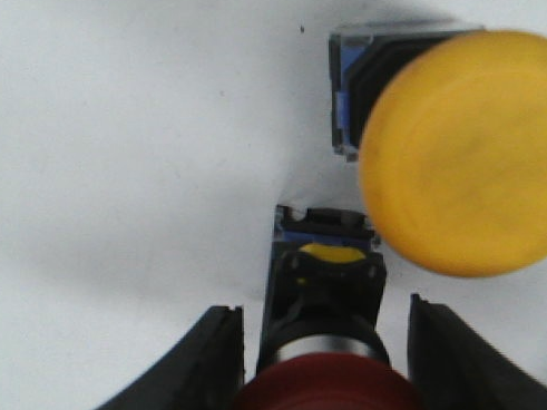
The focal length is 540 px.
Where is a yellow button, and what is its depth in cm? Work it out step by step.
Pixel: (487, 147)
Opposite edges: (487, 31), (487, 274)
Size in the image = 274 - 31 = 243 px
Physical size ≈ 3.7 cm
Distance from the camera = focal length · physical size / size in the image = 540 · 3.7 / 243 = 8.2 cm
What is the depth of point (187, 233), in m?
0.16
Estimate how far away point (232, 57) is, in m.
0.14
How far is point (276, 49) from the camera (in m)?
0.14
